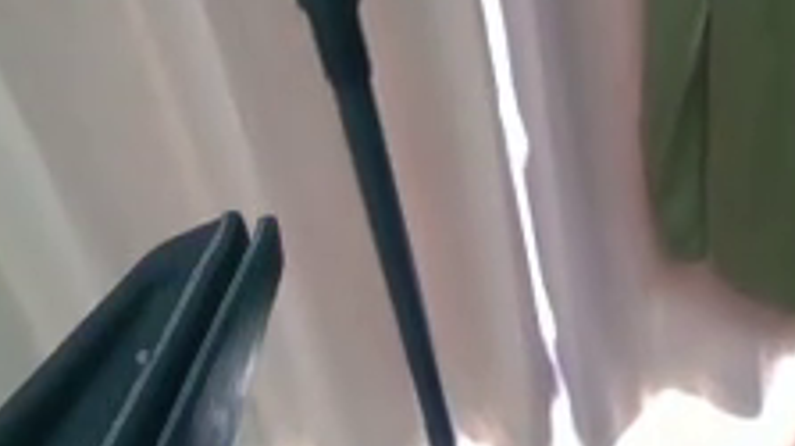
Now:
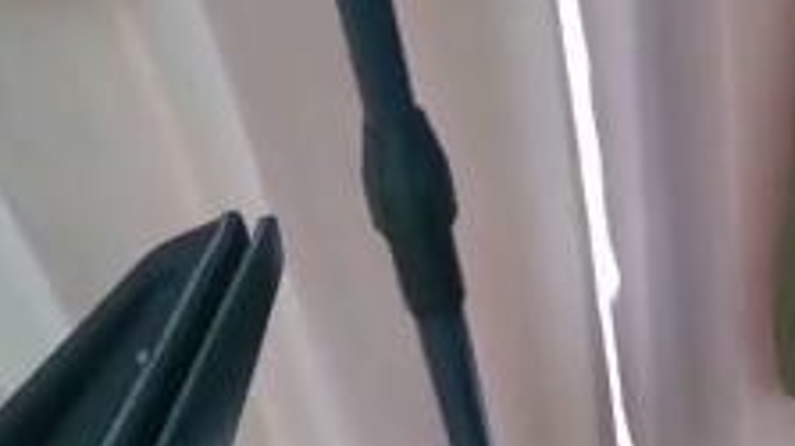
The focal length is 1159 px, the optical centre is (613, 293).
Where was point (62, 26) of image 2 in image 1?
out of view
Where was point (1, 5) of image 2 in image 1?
out of view
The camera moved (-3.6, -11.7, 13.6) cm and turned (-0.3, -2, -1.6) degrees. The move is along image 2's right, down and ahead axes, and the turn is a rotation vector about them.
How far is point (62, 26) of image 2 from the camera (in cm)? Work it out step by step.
Match in image 1: out of view, so can't triangulate
Depth ≈ 62.5 cm
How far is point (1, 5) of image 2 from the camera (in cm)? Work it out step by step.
Match in image 1: out of view, so can't triangulate
Depth ≈ 61.3 cm
